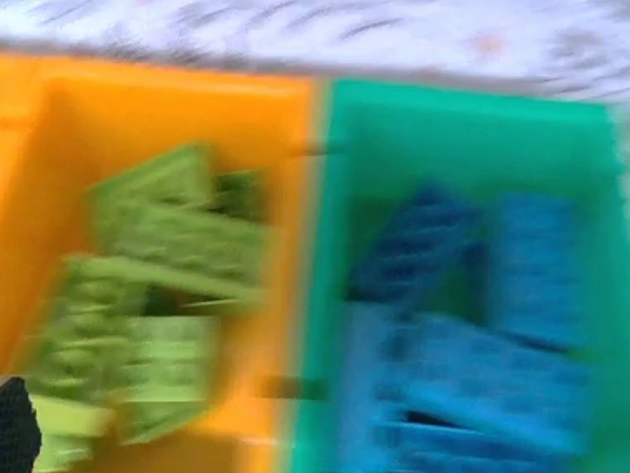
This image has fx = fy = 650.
For the next grasp on the green bin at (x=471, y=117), shift left or shift right?

right

distance from camera to the green bin? [centimetres] Just the number.

26.2

